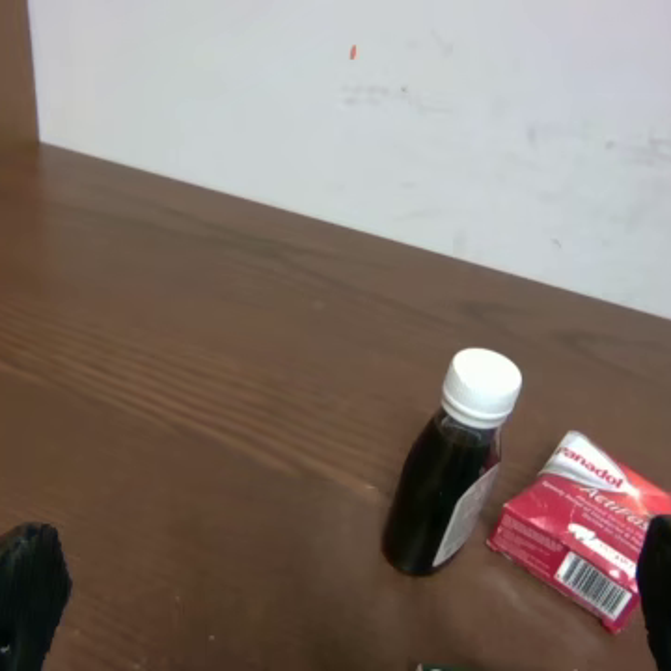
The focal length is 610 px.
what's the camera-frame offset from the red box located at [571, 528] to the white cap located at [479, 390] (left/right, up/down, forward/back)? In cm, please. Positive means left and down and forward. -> 5.5, -7.0, -4.7
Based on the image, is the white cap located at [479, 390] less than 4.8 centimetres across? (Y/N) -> Y.
